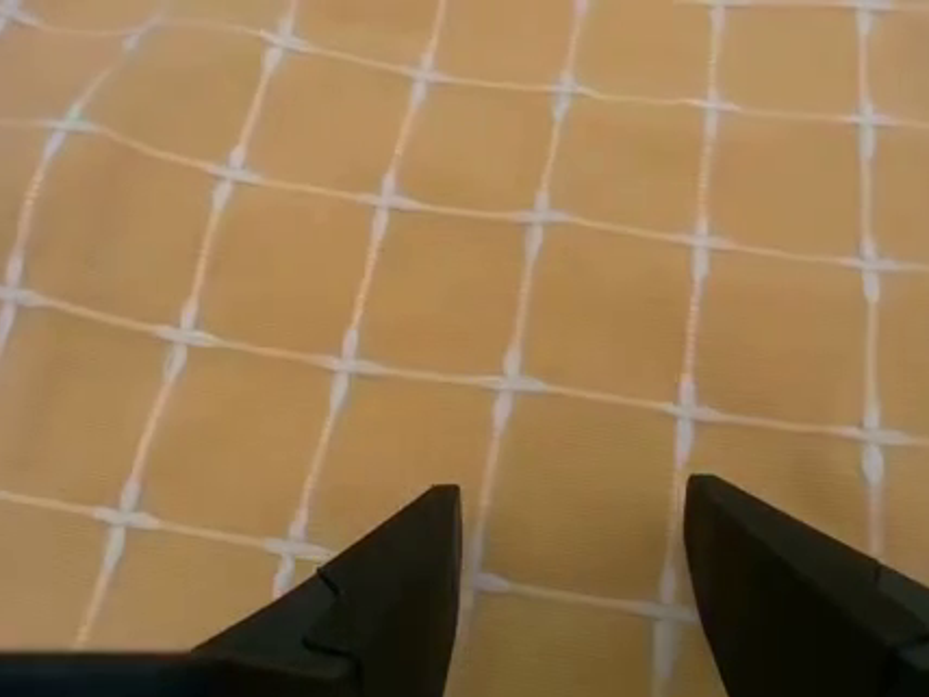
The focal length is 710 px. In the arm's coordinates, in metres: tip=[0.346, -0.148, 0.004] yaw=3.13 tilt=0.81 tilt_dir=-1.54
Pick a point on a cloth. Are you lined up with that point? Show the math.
Cloth: at (567, 533)
Going straight down, the gripper lands at: (570, 553)
Offset right in the picture ≈ 0.000 m
Offset up in the picture ≈ 0.004 m
Picture right, in the arm's axes = (cos(yaw), sin(yaw)) = (cos(3.13), sin(3.13)) = (-1.000, 0.012)
Picture up, in the arm's axes = (-sin(yaw), cos(yaw)) = (-0.012, -1.000)
Move = offset right × picture right + offset up × picture up = 0.000 × (-1.000, 0.012) + 0.004 × (-0.012, -1.000) = (0.000, -0.004) m
Goal = tip + move = (0.346, -0.148) + (0.000, -0.004) = (0.346, -0.152) m
Distance to move = √(0.000² + (-0.004)²) = 0.004 m
Lined up (within 0.02 m)? 0.004 < 0.02, so yes
